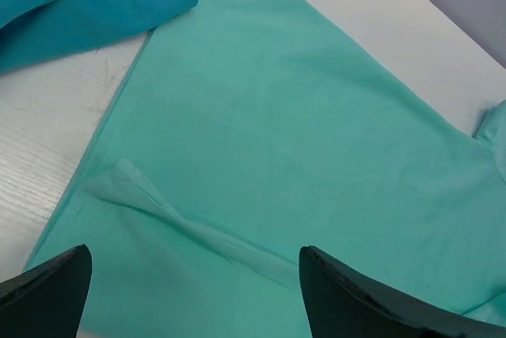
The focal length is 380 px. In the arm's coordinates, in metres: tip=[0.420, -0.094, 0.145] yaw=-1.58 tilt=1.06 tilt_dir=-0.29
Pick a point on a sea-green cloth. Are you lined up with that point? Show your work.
Sea-green cloth: at (253, 139)
Spot straight below the gripper: (125, 251)
Offset right in the image ≈ 0.102 m
Offset up in the image ≈ 0.093 m
Image right, in the arm's axes = (cos(yaw), sin(yaw)) = (cos(-1.58), sin(-1.58)) = (-0.009, -1.000)
Image up, in the arm's axes = (-sin(yaw), cos(yaw)) = (1.000, -0.009)
Move = offset right · image right + offset up · image up = 0.102 · (-0.009, -1.000) + 0.093 · (1.000, -0.009) = (0.092, -0.103) m
Goal = tip + move = (0.420, -0.094) + (0.092, -0.103) = (0.512, -0.197) m
Length of the move = √(0.092² + (-0.103)²) = 0.138 m
Lined up (within 0.02 m)? 0.138 ≥ 0.02, so no
